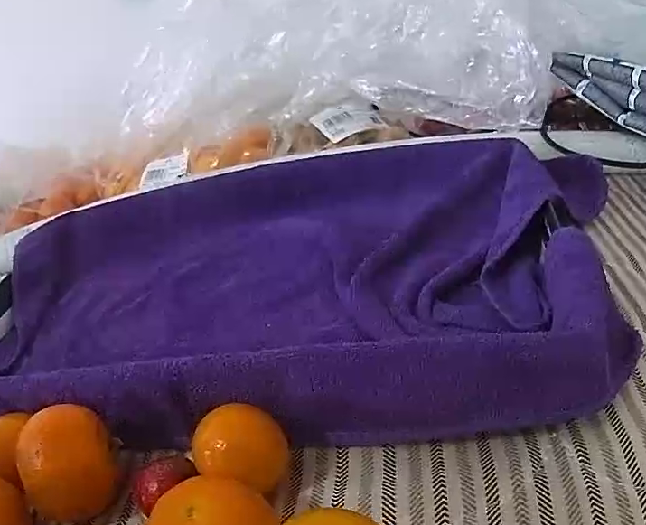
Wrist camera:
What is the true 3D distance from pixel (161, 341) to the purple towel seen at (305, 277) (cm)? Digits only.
7.8
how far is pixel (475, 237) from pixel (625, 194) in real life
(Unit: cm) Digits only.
13.2
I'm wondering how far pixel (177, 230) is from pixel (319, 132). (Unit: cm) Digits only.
13.1
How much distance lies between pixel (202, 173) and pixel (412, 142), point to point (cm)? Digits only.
16.4
